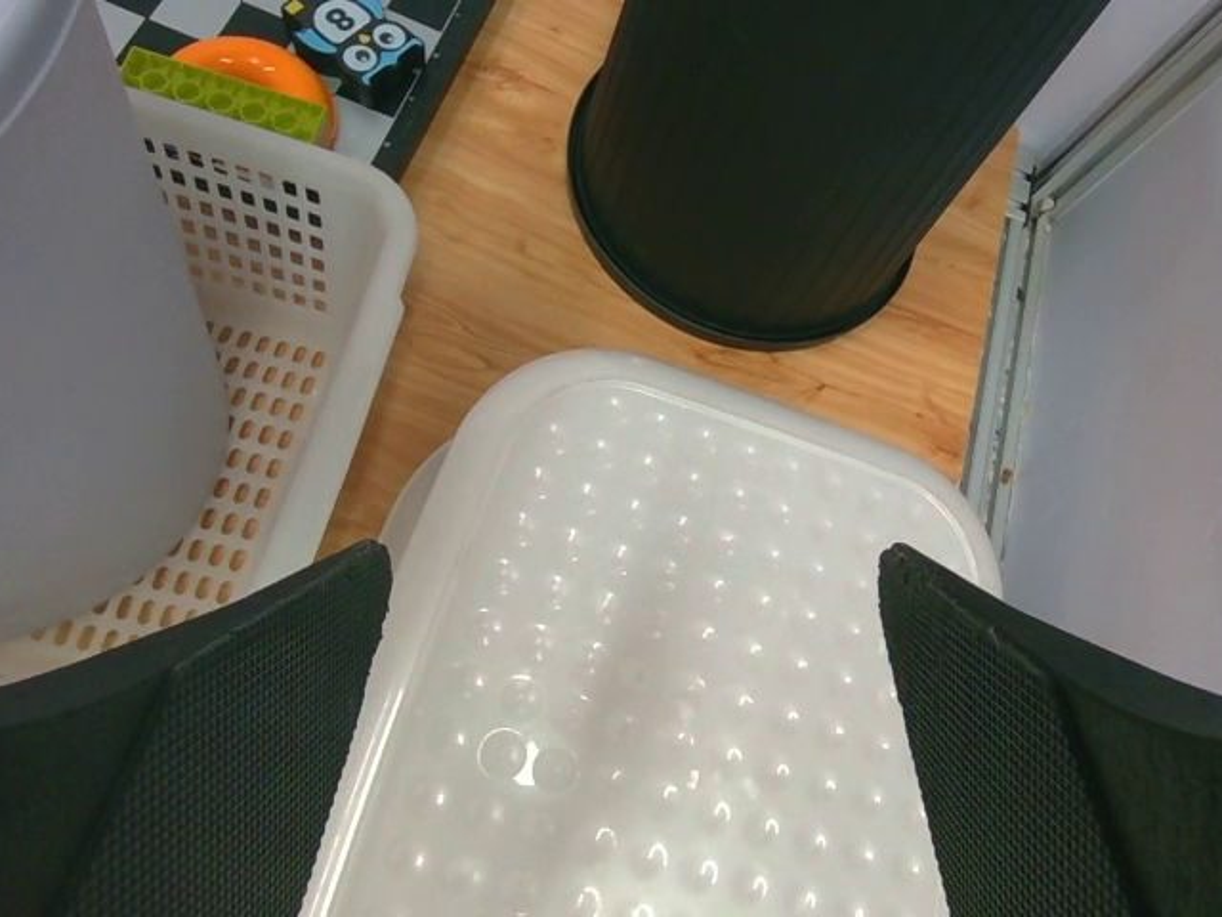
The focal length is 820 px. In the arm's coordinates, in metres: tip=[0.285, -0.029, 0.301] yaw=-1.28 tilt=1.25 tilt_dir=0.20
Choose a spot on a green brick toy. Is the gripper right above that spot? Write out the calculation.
Green brick toy: pixel (230, 90)
Spot straight below the gripper: (543, 656)
Error right in the picture: about -0.166 m
Error up in the picture: about 0.290 m
Picture right, in the arm's axes = (cos(yaw), sin(yaw)) = (cos(-1.28), sin(-1.28)) = (0.287, -0.958)
Picture up, in the arm's axes = (-sin(yaw), cos(yaw)) = (0.958, 0.287)
Move = error right * picture right + error up * picture up = -0.166 * (0.287, -0.958) + 0.290 * (0.958, 0.287) = (0.230, 0.242) m
New position = tip + move = (0.285, -0.029) + (0.230, 0.242) = (0.515, 0.213) m
Length of the move = sqrt(0.230^2 + 0.242^2) = 0.334 m
Lined up (within 0.02 m)? 0.334 >= 0.02, so no
